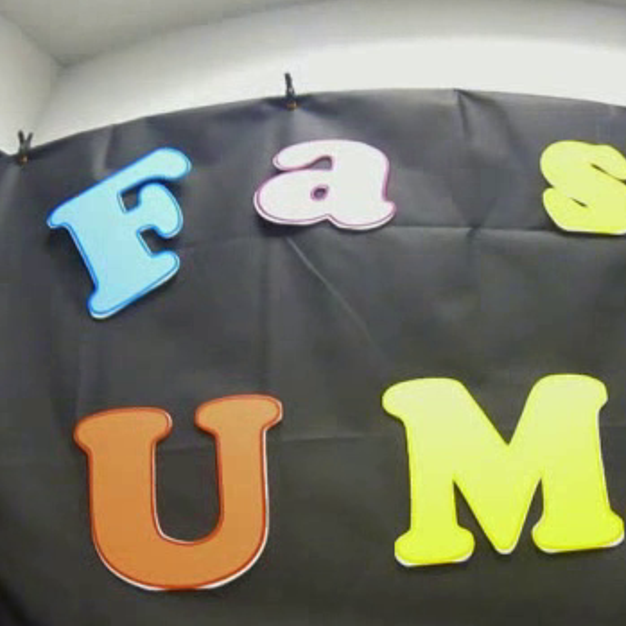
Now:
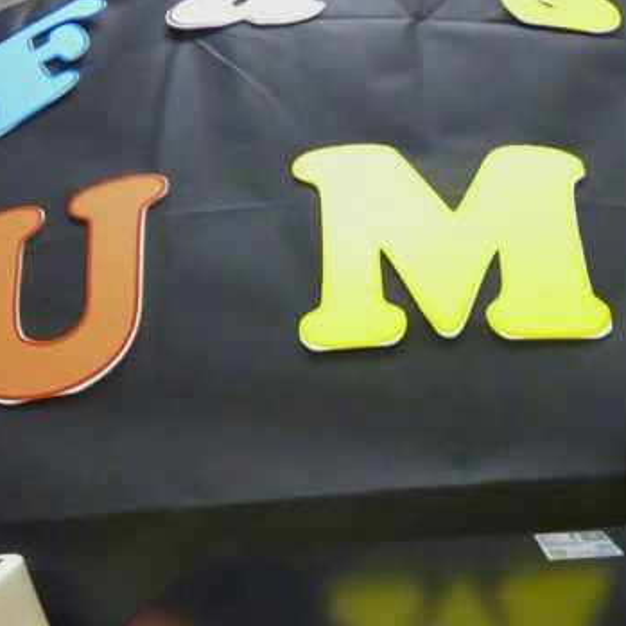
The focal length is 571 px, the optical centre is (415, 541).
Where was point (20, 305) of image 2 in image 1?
[157, 504]
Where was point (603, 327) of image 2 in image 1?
[617, 537]
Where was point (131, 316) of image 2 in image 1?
[260, 531]
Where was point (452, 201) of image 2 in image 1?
[506, 435]
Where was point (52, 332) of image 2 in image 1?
[190, 534]
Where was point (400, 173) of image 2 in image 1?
[466, 407]
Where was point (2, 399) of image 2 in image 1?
[146, 585]
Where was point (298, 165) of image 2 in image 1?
[387, 399]
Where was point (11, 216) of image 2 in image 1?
[139, 415]
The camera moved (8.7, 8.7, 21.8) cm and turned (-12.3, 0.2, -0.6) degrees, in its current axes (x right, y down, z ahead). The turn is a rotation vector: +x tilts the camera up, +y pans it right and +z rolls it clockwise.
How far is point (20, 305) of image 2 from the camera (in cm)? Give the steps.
In image 1: (157, 504)
Lens distortion: too large to triangulate
Estimated depth ≈ 48.2 cm
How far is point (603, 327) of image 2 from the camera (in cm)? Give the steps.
In image 1: (617, 537)
Lens distortion: too large to triangulate
Estimated depth ≈ 56.0 cm
